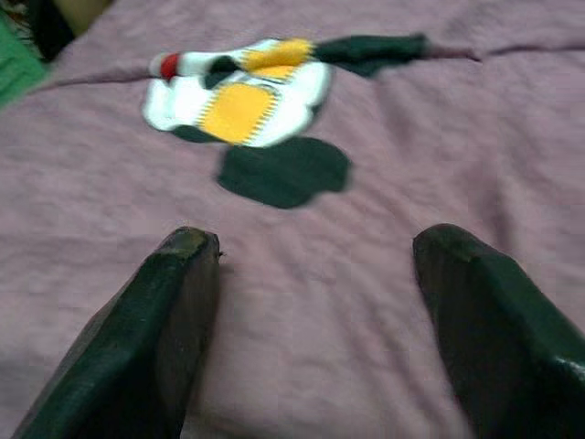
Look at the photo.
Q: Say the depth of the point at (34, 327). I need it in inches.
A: 3.8 in
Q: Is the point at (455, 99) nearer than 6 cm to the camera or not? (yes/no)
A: No
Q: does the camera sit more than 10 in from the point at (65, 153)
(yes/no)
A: No
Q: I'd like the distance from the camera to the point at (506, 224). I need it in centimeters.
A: 9.8 cm
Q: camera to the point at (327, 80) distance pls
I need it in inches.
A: 6.2 in
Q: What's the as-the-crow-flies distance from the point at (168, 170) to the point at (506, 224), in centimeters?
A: 11.5 cm
